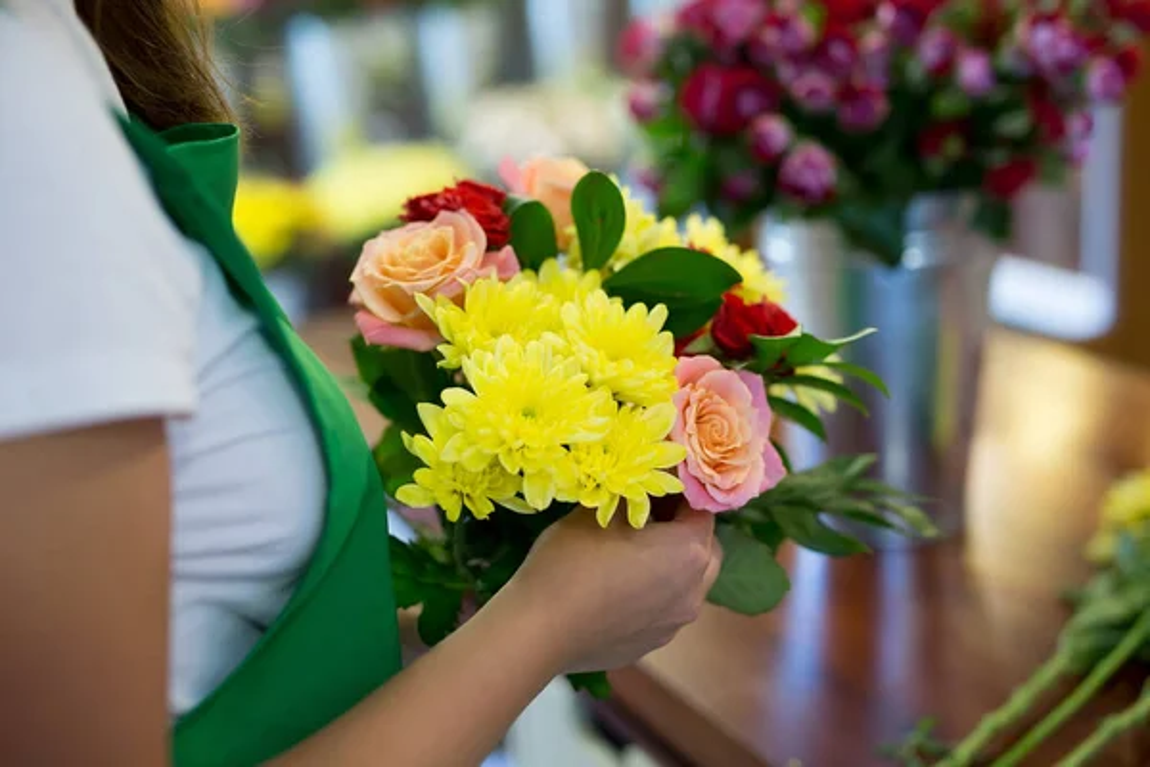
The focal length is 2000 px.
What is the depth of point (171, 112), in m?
0.965
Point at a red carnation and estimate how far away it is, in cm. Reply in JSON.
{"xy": [470, 204], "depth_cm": 100.8}
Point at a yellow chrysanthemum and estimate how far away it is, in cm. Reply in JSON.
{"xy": [526, 415], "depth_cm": 90.0}
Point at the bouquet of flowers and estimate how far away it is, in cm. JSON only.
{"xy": [593, 390], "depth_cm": 90.8}
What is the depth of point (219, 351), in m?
0.839
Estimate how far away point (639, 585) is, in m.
0.915
